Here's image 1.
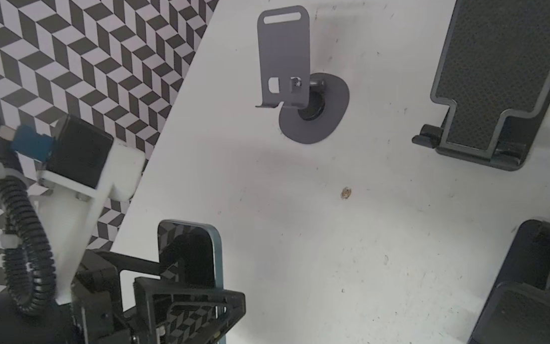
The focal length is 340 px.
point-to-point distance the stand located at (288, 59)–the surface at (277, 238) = 0.170 metres
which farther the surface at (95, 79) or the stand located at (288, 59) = the surface at (95, 79)
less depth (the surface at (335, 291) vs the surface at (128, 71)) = the surface at (335, 291)
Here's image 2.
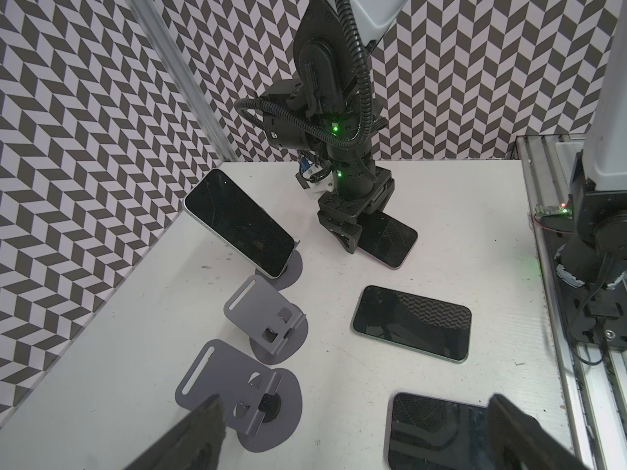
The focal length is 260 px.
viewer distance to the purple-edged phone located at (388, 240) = 0.415 metres
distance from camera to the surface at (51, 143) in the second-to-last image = 0.166 metres
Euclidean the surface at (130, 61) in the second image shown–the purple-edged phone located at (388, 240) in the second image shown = 0.592 metres
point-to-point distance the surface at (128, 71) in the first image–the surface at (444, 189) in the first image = 0.439 metres
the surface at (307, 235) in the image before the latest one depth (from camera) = 0.350 metres
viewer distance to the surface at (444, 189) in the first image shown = 0.305 metres
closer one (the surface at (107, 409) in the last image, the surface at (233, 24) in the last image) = the surface at (107, 409) in the last image
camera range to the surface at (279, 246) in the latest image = 0.406 metres
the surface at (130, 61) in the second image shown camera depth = 0.591 metres
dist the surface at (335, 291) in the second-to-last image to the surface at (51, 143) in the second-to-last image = 0.259 metres
